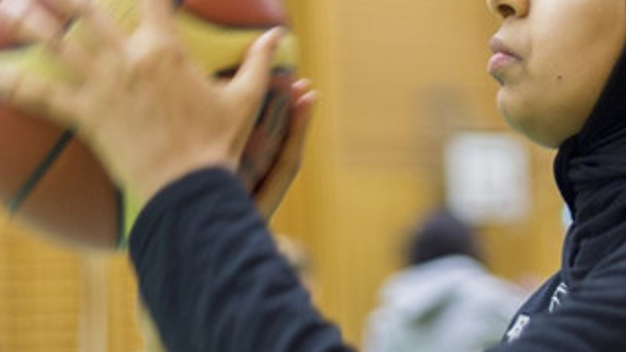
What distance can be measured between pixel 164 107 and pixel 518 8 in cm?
45

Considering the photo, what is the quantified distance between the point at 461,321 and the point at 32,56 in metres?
4.38

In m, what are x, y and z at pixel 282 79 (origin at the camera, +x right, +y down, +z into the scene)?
(-0.03, -0.11, 1.68)

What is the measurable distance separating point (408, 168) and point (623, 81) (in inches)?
552

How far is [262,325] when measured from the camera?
129 centimetres

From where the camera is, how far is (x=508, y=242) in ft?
52.0

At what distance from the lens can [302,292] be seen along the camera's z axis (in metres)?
1.32

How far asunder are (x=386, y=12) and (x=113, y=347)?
441 centimetres

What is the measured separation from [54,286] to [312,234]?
2.69m

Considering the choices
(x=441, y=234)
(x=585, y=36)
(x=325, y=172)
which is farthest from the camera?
(x=325, y=172)

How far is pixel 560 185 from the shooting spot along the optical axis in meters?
1.66

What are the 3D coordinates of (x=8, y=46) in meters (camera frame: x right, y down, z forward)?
(-0.31, -0.14, 1.59)

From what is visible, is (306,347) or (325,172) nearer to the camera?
(306,347)

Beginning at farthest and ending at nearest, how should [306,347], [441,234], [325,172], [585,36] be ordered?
[325,172] → [441,234] → [585,36] → [306,347]

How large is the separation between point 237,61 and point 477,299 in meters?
4.24

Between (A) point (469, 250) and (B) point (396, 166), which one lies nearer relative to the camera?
(A) point (469, 250)

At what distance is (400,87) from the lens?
15521 mm

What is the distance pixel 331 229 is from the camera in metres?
15.2

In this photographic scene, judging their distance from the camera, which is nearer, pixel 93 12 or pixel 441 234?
pixel 93 12

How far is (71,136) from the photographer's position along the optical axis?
1562 mm

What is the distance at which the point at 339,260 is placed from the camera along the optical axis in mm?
15184

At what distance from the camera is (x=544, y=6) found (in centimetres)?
158

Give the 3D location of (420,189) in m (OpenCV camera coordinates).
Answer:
(1.11, 0.14, 15.51)
